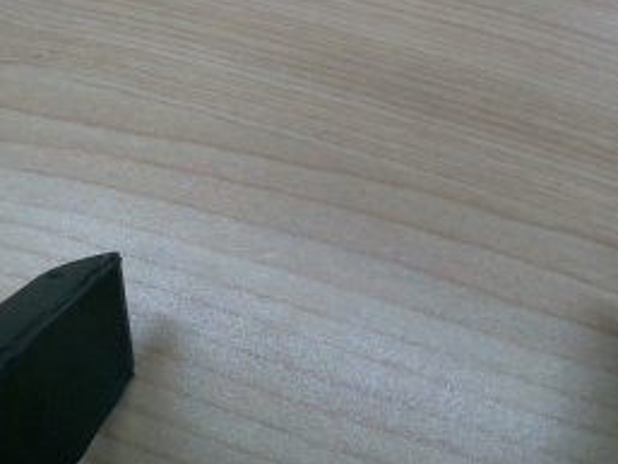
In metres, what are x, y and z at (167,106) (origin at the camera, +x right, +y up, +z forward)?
(-0.034, 0.030, 0.127)

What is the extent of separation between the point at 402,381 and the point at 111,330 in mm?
51

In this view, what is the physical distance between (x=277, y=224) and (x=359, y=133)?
0.097 feet

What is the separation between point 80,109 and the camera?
128 millimetres

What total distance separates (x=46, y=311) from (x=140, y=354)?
37 mm

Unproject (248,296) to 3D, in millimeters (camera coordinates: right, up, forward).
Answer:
(-12, -13, 104)

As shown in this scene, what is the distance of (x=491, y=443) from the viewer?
0.089 meters

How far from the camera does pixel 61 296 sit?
6.9cm

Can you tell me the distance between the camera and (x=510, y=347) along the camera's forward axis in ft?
0.316

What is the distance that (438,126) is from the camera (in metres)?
0.120

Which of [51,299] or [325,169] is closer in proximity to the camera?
[51,299]

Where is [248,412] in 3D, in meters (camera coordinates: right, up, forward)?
(-0.011, -0.032, 0.094)

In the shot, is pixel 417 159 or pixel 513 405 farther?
pixel 417 159

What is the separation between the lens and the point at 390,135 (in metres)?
0.120

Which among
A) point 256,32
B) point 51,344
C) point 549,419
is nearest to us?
point 51,344

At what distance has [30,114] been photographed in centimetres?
12.8

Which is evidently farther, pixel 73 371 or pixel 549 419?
pixel 549 419

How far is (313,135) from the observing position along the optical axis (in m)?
0.121

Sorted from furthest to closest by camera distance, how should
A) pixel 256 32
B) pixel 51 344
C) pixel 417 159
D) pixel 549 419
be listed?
pixel 256 32 → pixel 417 159 → pixel 549 419 → pixel 51 344

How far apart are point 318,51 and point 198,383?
0.085m

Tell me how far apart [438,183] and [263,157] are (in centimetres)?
3.9

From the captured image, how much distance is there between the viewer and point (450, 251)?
0.106 metres

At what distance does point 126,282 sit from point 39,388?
4.5 cm
